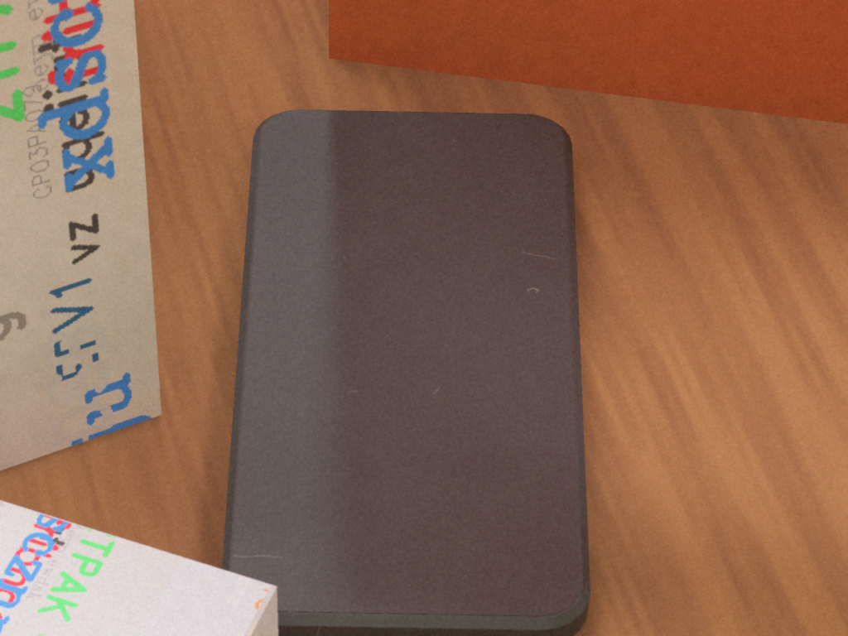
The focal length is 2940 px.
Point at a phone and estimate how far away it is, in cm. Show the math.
Location: (411, 377)
Edge pixels: (236, 372), (580, 372)
Size in the image = 580 - 236 = 344 px
Real size ≈ 6.9 cm
Distance from the camera = focal length · real size / size in the image = 2940 · 6.9 / 344 = 59.0 cm
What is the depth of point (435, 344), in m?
0.595
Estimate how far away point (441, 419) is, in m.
0.580
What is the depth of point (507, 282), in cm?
60.7
